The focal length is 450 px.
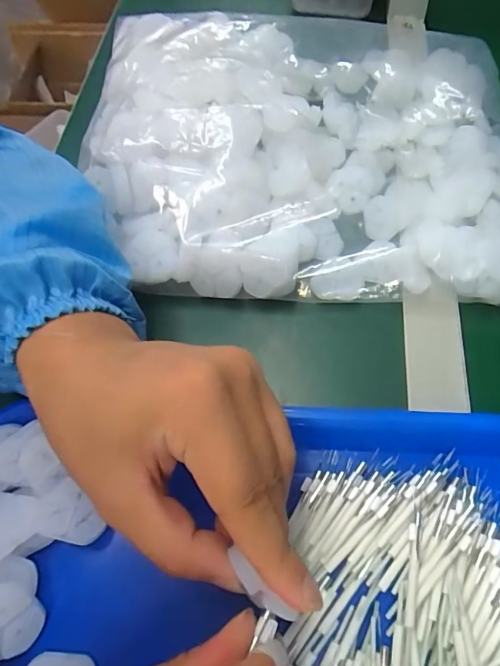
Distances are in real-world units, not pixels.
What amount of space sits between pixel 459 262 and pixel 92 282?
232 mm

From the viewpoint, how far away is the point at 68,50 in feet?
2.798

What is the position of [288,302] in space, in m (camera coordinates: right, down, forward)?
(0.030, -0.022, 0.320)

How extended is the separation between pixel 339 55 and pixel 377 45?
4.1 cm

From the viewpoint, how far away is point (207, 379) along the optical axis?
0.177 metres

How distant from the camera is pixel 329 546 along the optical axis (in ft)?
0.802

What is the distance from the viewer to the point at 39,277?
236 mm

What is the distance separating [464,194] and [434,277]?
0.075 m

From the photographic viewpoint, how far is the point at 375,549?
0.778 feet

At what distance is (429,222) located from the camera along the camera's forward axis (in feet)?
1.037

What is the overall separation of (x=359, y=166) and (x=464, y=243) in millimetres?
106

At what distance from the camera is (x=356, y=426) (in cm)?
25.8

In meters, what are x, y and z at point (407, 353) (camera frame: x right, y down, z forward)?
(0.120, 0.015, 0.323)

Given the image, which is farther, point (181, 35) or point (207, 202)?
point (181, 35)

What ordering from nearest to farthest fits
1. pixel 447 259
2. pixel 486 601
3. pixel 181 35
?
1. pixel 486 601
2. pixel 447 259
3. pixel 181 35

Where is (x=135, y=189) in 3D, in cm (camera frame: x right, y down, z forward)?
(-8.1, -10.8, 34.6)

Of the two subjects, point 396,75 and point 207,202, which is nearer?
point 207,202

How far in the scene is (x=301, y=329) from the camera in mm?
331

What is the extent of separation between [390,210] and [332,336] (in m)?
0.109

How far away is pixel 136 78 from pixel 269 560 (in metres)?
0.371

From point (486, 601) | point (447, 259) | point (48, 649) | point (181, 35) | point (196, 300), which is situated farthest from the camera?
point (181, 35)

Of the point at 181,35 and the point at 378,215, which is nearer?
the point at 378,215

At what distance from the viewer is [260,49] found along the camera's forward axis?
383 millimetres
